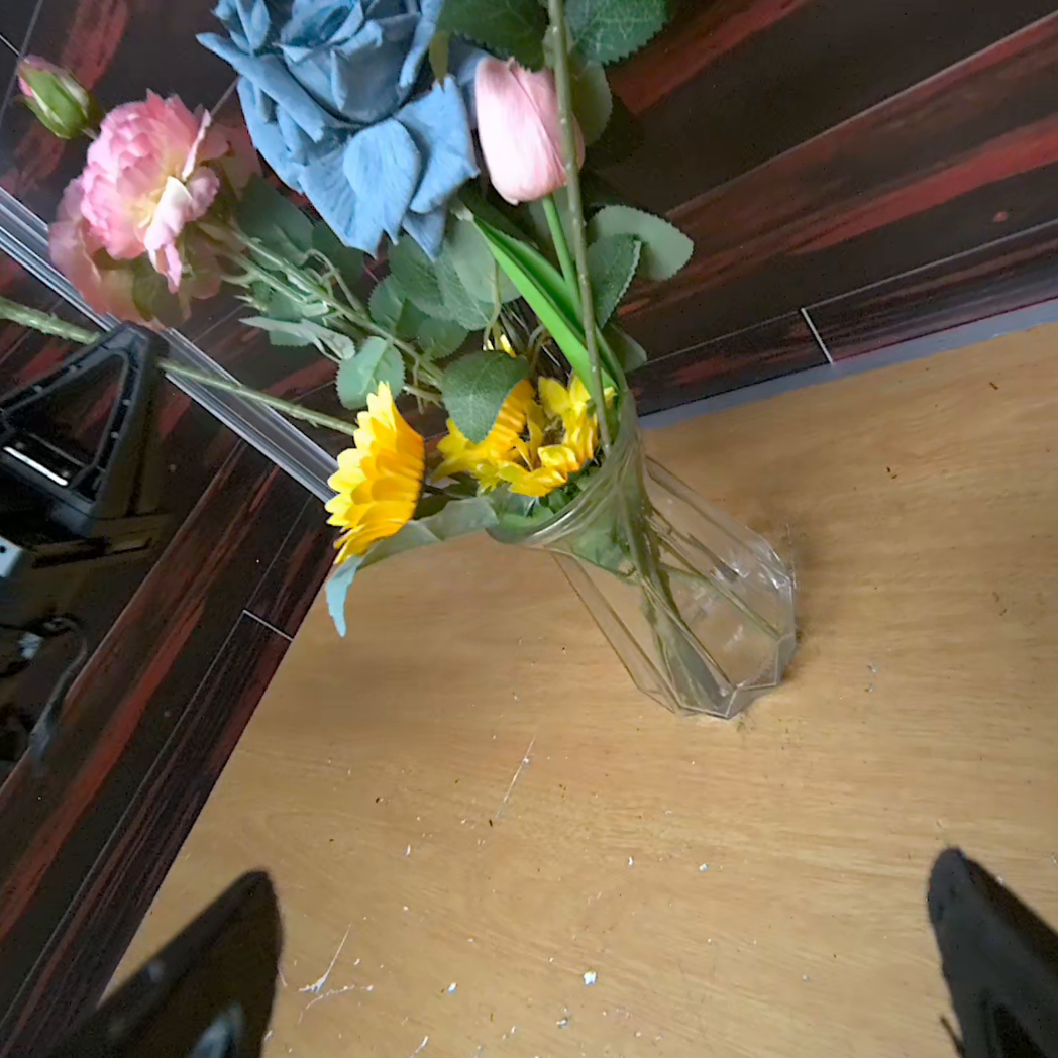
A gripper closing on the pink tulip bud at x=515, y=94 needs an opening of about 2.9 centimeters.
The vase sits 36.3 centimeters from the camera.
